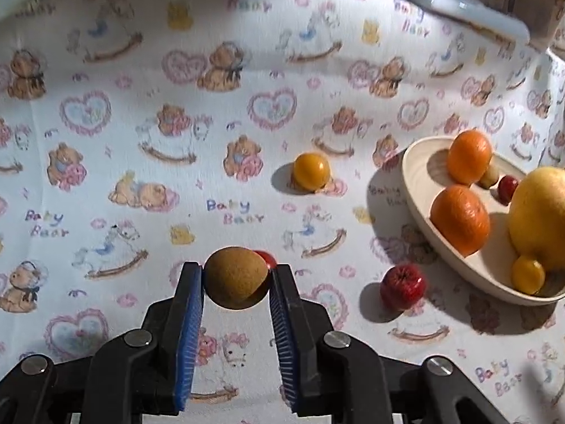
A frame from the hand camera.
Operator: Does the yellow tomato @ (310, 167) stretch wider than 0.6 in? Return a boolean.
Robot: true
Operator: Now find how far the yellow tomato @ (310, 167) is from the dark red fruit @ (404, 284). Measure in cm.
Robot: 10.9 cm
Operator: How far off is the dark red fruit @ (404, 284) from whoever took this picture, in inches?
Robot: 6.7 in
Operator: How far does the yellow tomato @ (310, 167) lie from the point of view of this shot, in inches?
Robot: 9.7 in
